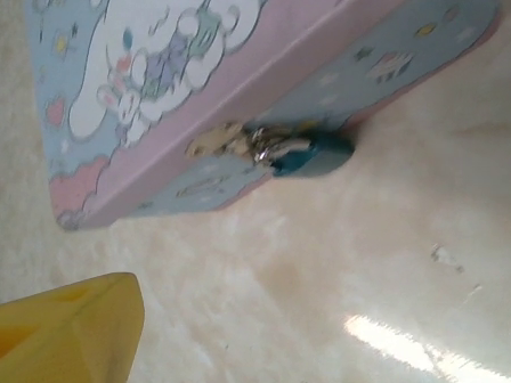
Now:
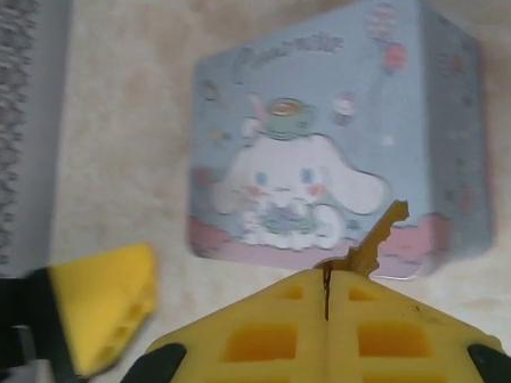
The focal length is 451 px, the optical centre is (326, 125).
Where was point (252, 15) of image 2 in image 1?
out of view
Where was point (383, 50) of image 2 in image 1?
out of view
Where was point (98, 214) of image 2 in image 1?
[4, 34]
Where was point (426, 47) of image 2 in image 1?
out of view
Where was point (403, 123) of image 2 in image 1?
out of view
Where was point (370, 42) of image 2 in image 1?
out of view
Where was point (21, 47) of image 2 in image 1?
out of view
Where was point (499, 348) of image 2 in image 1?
on the gripper
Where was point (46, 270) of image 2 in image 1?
out of view
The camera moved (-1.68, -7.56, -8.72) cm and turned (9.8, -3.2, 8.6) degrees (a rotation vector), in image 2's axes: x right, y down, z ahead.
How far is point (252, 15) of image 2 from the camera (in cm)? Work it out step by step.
In image 1: out of view, so can't triangulate
Depth ≈ 39.3 cm
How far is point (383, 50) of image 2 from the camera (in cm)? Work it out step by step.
In image 1: out of view, so can't triangulate
Depth ≈ 20.3 cm
